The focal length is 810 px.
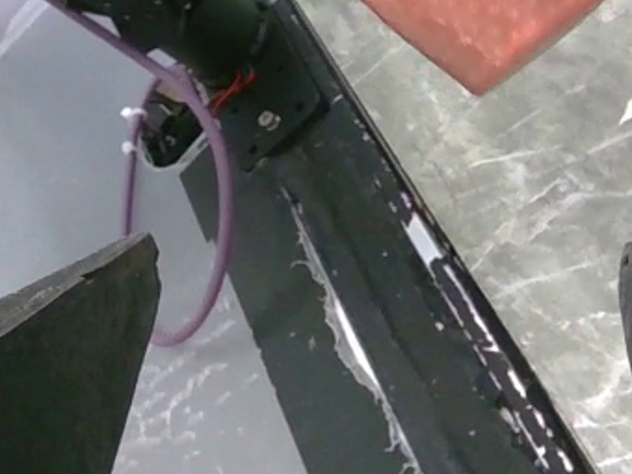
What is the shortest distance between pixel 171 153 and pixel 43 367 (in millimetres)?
467

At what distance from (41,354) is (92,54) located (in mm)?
621

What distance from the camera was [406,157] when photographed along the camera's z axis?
445 mm

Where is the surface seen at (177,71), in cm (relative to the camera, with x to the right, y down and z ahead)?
(-9.6, -11.7, 57.7)

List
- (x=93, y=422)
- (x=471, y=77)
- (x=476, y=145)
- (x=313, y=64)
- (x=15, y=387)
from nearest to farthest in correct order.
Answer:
(x=15, y=387) → (x=93, y=422) → (x=471, y=77) → (x=476, y=145) → (x=313, y=64)

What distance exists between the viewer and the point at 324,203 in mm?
469

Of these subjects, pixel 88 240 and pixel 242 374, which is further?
pixel 88 240

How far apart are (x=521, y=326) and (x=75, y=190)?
38.8 cm

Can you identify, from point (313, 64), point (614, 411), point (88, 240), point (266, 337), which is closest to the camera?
point (614, 411)

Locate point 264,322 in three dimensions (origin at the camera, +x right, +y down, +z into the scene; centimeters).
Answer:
(-2.7, 4.7, 46.3)

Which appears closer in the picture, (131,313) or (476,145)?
(131,313)

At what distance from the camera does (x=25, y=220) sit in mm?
662

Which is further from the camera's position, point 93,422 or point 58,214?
point 58,214

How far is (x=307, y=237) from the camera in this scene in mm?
466

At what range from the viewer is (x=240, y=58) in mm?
531

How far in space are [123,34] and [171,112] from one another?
0.105 meters

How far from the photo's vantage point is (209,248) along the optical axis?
1.693 ft

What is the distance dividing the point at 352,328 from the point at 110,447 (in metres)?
0.296

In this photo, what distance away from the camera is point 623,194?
35.7 centimetres

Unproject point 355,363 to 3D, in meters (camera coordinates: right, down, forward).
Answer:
(0.021, 0.063, 0.417)

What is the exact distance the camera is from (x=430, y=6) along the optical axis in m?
0.196

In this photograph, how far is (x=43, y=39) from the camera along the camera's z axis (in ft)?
2.468

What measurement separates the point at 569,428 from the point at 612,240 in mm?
84
